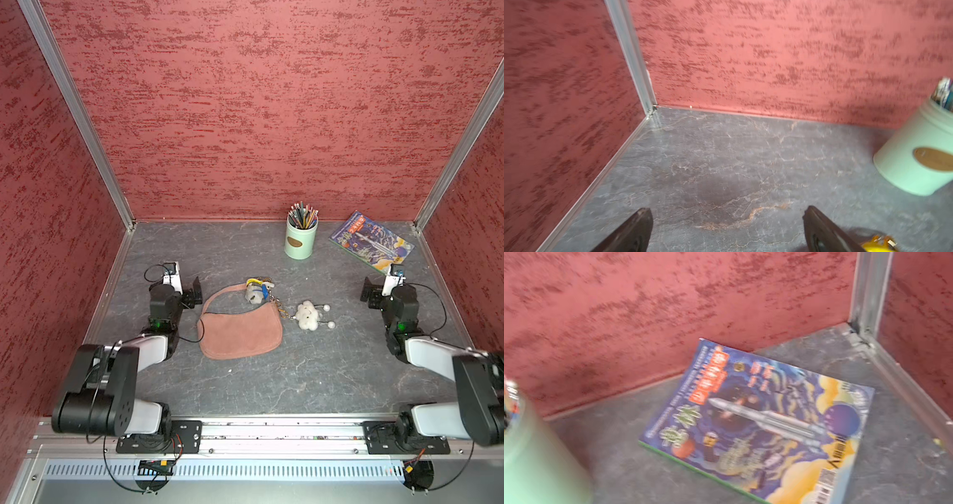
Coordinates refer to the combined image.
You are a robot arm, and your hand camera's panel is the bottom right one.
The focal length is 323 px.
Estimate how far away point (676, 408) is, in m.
0.463
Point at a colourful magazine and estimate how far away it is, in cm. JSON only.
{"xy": [760, 429], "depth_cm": 41.4}
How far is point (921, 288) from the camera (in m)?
0.426
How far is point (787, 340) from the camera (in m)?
0.565
